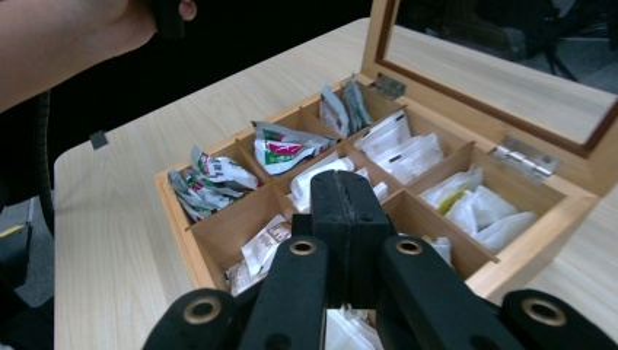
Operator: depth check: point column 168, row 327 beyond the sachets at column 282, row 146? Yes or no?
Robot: no
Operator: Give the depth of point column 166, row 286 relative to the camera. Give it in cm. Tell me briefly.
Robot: Point column 166, row 286 has a depth from the camera of 28.2 cm.
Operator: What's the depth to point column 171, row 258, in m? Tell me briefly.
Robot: From the viewpoint of this photo, point column 171, row 258 is 0.303 m away.
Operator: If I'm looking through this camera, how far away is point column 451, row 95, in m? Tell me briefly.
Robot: The distance from the camera to point column 451, row 95 is 0.258 m.
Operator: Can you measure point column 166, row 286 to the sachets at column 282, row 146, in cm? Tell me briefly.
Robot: Straight-line distance, point column 166, row 286 to the sachets at column 282, row 146: 16.2 cm.
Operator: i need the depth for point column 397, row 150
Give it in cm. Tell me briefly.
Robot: The camera is separated from point column 397, row 150 by 25.9 cm.
